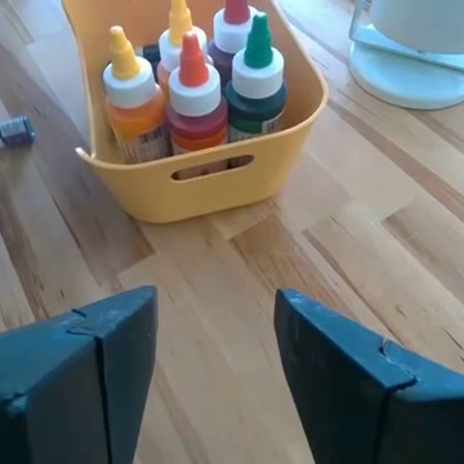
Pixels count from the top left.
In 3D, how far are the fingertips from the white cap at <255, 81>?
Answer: The gap from the gripper tips to the white cap at <255, 81> is around 151 mm.
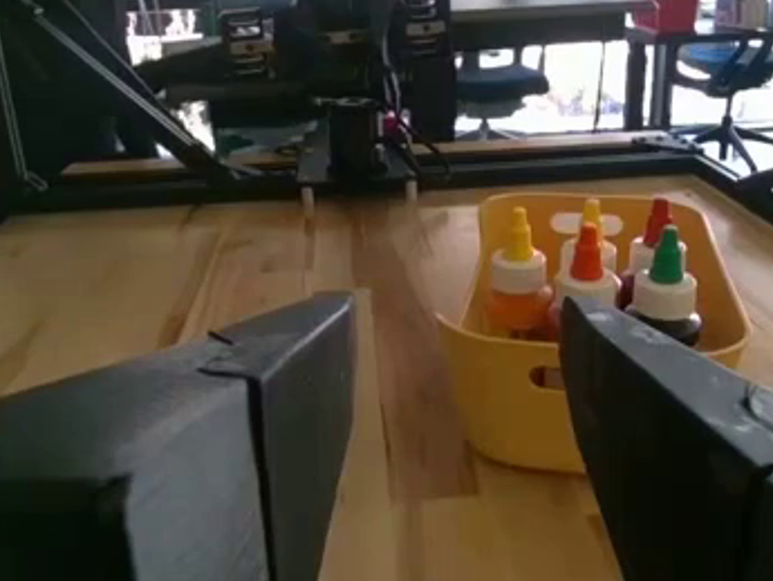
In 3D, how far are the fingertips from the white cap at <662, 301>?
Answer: The gap from the gripper tips to the white cap at <662, 301> is around 243 mm.
